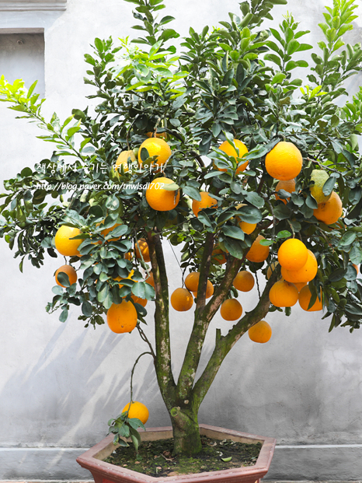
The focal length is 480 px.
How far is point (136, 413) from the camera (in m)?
2.89
